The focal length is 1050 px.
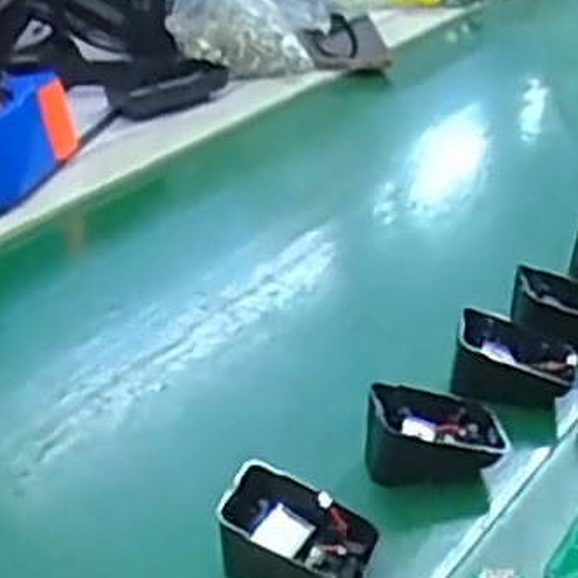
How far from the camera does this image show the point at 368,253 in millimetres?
1182

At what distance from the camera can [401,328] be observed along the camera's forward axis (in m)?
1.20

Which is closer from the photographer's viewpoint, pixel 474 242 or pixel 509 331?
pixel 509 331

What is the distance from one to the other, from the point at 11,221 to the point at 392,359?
1.777 feet

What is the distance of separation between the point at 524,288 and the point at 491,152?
1.753ft

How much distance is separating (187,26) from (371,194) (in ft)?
0.85

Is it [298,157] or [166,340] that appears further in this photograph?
[298,157]

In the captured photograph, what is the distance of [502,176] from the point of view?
3.715 ft

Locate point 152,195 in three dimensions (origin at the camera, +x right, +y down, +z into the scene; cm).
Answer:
(-10.8, -7.3, 83.9)

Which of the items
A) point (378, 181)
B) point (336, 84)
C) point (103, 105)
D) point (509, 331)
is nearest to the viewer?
point (509, 331)

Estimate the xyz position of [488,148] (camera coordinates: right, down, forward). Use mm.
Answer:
(211, -148, 1121)

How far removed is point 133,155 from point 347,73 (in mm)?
245

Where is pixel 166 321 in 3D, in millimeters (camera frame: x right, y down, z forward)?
(-75, 20, 647)

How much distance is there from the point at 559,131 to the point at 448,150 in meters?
0.12

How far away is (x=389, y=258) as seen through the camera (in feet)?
3.88

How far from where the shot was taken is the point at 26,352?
718mm

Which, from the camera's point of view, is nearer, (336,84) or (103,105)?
(103,105)

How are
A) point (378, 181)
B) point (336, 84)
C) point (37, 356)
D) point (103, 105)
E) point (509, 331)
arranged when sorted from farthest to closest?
point (378, 181)
point (336, 84)
point (103, 105)
point (37, 356)
point (509, 331)

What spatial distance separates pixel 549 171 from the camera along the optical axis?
1.13 meters

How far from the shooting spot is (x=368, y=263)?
46.66 inches

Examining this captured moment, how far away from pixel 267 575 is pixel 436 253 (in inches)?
30.47

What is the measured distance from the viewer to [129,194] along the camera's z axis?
82.5cm

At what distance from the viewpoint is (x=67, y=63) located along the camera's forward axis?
99.3 centimetres
